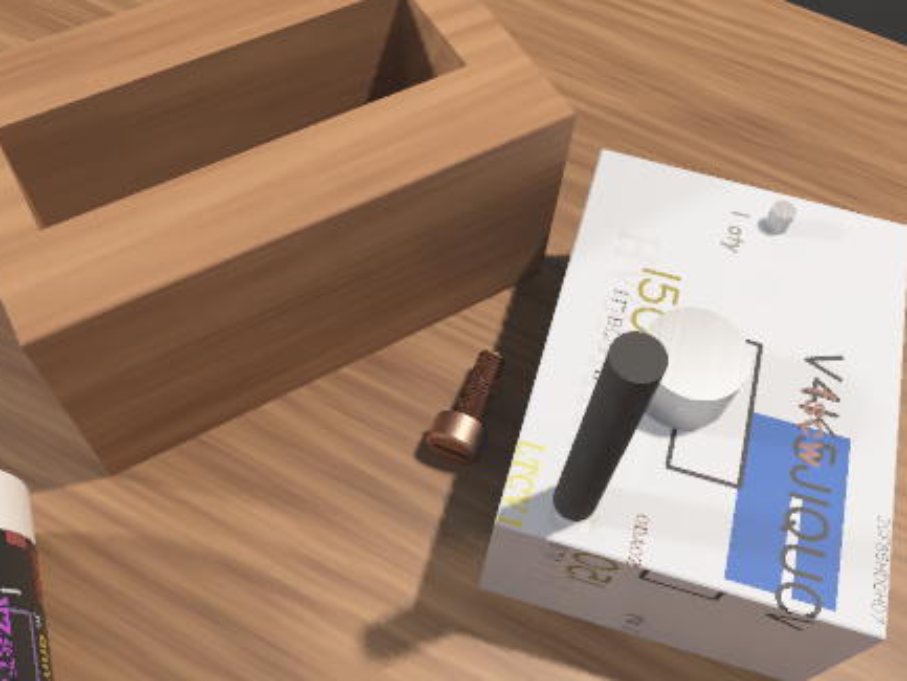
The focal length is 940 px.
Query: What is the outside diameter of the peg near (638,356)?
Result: ~0.4 inches
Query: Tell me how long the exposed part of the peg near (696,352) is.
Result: ~0.6 inches
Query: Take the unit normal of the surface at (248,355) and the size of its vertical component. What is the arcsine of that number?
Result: ~0 degrees
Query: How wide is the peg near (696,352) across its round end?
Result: ~0.9 inches
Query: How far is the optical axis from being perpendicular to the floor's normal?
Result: ~59 degrees
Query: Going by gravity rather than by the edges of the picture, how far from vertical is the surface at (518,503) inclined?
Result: ~90 degrees
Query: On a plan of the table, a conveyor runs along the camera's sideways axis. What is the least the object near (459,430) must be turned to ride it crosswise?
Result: ~17 degrees
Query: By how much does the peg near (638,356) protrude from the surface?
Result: ~2.4 inches
